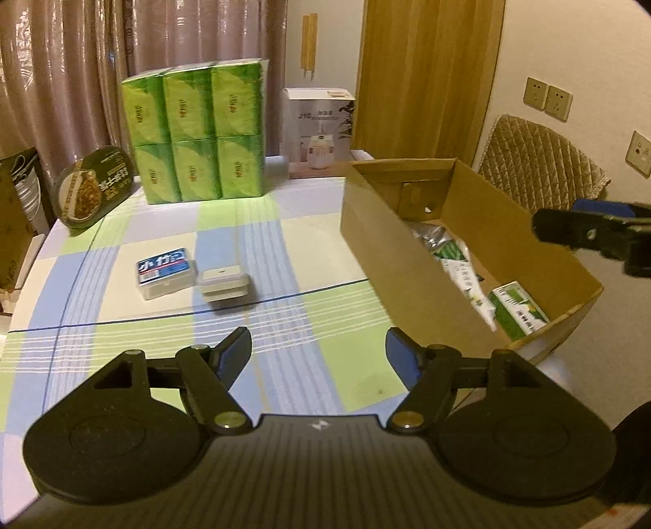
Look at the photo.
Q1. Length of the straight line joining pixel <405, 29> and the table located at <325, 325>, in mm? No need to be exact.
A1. ~732 millimetres

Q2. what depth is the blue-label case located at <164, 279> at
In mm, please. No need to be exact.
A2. ~360 millimetres

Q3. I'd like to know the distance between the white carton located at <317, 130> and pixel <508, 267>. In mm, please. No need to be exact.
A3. ~434 millimetres

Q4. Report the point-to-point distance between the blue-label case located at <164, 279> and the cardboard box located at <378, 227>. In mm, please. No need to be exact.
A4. ~280 millimetres

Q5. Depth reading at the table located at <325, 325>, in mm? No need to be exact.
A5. ~360 millimetres

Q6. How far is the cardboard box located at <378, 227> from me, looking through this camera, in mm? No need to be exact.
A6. ~360 millimetres

